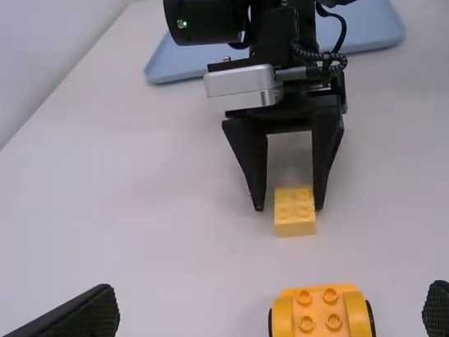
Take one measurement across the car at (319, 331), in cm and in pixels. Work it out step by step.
Real span ~ 5.9 cm
Endpoints: (269, 331), (374, 331)
Span in pixels = 374 - 269 = 105 px
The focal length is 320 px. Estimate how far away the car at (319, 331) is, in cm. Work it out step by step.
Distance = focal length * real span / span in pixels = 320 * 5.9 / 105 = 18.0 cm
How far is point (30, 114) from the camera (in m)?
0.505
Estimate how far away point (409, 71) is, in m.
0.382
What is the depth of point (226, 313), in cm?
22.7
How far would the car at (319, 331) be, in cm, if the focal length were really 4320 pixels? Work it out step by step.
Distance = focal length * real span / span in pixels = 4320 * 5.9 / 105 = 242.7 cm
